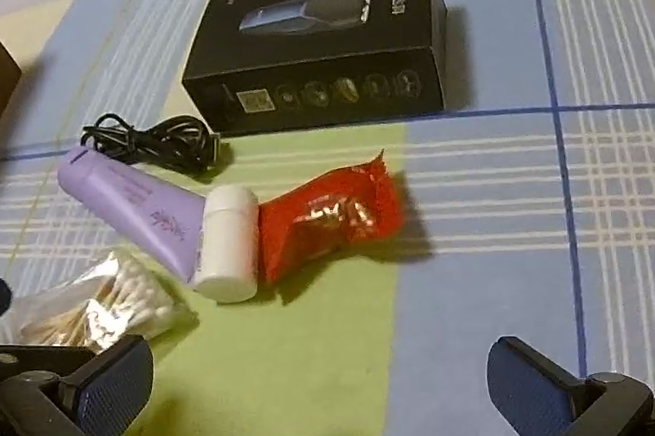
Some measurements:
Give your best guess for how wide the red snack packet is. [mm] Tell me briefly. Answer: Around 31 mm across.
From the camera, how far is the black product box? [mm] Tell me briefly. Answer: About 283 mm.
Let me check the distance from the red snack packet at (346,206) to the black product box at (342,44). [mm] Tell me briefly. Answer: It's about 82 mm.
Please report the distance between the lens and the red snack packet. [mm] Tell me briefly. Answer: Depth: 250 mm.
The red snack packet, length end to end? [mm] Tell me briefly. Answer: My estimate is 62 mm.
